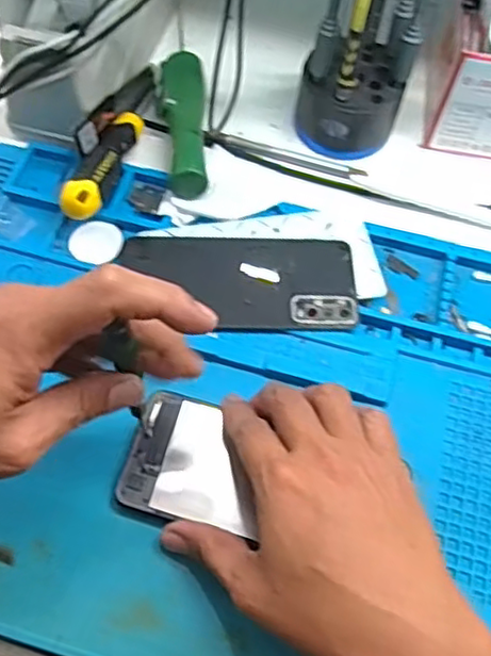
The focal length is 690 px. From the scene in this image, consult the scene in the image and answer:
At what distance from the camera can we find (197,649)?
365 millimetres

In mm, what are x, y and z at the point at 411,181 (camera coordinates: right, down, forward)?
(127, -112, 528)

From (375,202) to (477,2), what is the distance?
0.153m

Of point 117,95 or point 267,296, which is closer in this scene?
point 267,296

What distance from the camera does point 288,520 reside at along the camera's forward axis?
31.7 cm

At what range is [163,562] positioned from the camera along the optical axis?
1.256 feet

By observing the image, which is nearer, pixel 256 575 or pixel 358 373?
pixel 256 575

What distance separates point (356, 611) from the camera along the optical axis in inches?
11.60

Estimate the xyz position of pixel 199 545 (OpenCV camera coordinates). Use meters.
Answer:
(-0.024, 0.114, 0.363)

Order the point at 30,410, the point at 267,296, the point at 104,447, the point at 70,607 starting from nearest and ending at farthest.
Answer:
the point at 30,410 < the point at 70,607 < the point at 104,447 < the point at 267,296

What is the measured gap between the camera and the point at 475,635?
0.299 meters

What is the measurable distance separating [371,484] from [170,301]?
132 millimetres

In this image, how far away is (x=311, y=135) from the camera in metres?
0.543

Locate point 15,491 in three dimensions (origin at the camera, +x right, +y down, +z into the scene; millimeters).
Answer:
(-134, 95, 396)

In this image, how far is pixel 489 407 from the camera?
443mm

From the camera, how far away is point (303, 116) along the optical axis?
1.744 feet

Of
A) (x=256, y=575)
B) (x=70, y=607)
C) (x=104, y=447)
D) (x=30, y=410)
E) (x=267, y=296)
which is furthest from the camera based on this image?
(x=267, y=296)

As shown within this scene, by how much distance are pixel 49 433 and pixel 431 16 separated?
507mm

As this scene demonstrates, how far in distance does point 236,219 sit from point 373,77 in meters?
0.151

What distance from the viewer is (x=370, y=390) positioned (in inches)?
17.20

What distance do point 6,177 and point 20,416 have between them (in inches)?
10.47

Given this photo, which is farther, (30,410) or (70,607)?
(70,607)

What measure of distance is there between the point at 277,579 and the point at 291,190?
11.61 inches
